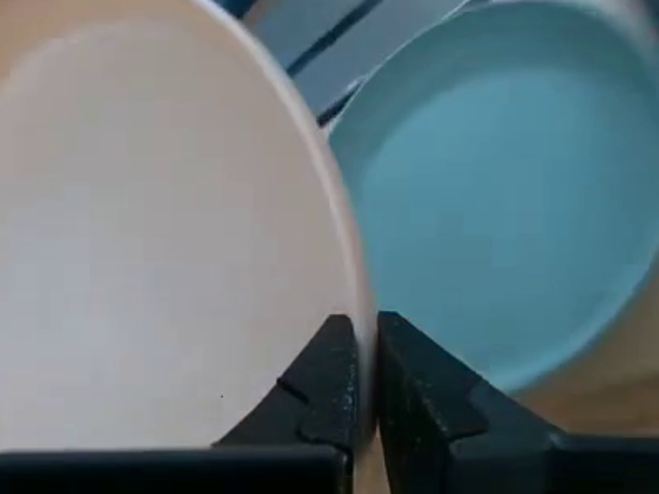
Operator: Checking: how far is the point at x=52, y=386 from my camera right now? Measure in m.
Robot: Depth: 0.165 meters.
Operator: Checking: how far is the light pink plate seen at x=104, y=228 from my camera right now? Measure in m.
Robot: Depth: 0.153 meters.
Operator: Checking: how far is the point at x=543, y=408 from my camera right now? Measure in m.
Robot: Depth: 0.257 meters.
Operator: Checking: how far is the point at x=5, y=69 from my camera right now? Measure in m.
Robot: Depth: 0.161 meters.
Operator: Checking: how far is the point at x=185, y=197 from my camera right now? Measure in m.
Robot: Depth: 0.135 meters.
